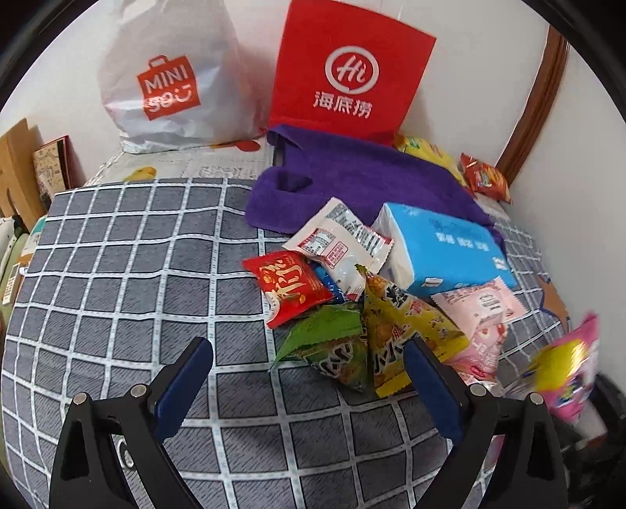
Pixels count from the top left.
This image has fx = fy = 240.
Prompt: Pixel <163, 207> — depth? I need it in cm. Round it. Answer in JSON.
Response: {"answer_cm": 22}

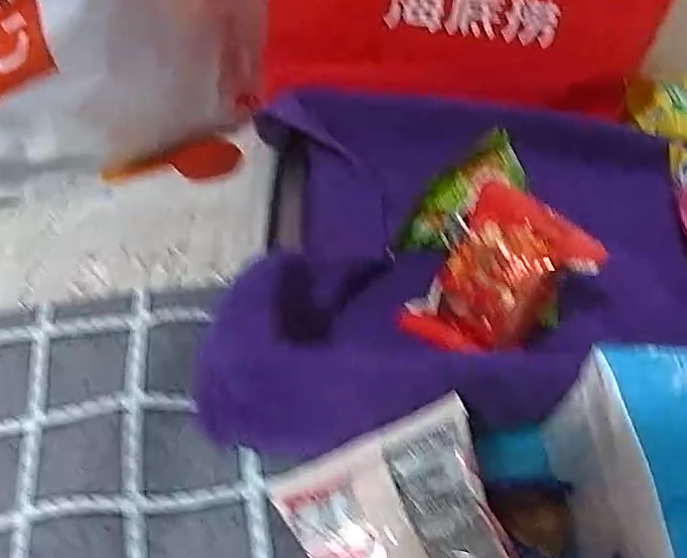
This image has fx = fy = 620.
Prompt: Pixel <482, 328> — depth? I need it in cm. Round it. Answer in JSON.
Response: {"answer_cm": 23}

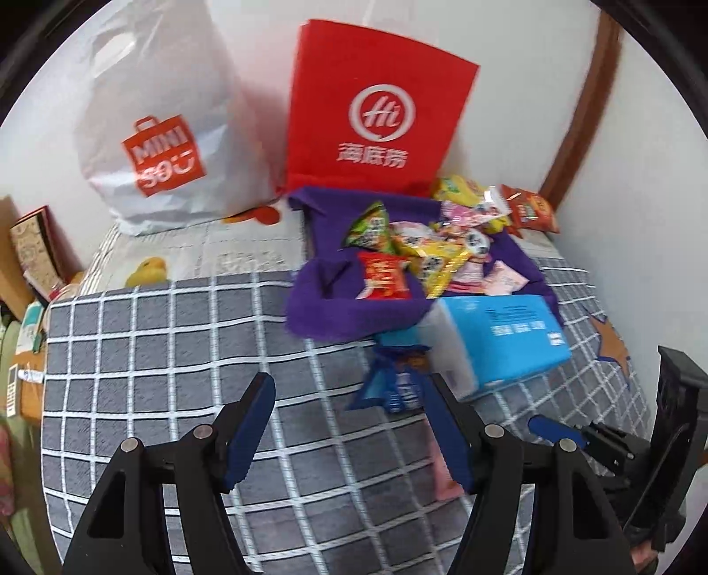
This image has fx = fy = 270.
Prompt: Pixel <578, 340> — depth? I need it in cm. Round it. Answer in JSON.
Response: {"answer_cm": 31}

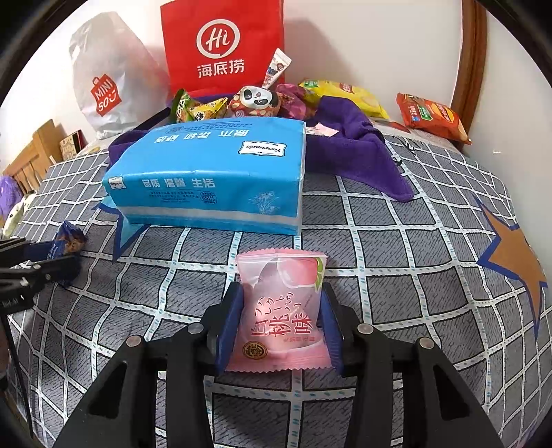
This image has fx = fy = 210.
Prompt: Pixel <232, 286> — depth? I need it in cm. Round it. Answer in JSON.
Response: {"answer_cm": 10}

